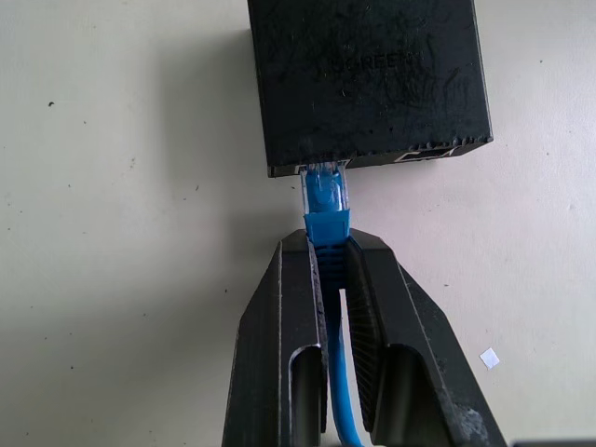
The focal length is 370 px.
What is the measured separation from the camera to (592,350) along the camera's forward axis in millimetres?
114

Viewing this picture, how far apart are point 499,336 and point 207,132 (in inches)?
4.30

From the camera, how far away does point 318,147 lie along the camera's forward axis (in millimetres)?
84

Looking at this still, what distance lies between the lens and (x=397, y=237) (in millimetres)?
111

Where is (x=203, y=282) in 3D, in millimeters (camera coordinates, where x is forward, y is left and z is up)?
(108, 26, -18)

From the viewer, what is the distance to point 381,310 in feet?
0.213

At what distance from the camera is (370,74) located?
8.3 cm

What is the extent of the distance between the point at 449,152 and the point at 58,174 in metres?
0.112

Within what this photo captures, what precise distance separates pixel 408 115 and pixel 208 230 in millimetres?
63

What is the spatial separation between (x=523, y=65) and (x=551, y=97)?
0.044ft

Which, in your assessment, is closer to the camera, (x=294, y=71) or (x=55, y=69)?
(x=294, y=71)

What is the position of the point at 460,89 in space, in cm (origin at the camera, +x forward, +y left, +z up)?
(8.7, -4.0, 3.2)

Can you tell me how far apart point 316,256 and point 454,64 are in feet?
0.186

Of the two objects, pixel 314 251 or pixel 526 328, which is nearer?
pixel 314 251

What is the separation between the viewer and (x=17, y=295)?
0.108 metres

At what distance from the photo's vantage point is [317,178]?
3.42 inches

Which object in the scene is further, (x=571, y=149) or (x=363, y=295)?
(x=571, y=149)

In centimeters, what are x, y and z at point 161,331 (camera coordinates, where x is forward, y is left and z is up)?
(10.7, 3.9, -3.2)

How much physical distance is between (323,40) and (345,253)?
0.162 feet

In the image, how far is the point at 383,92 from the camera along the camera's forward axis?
84 mm

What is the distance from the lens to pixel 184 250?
0.108 metres
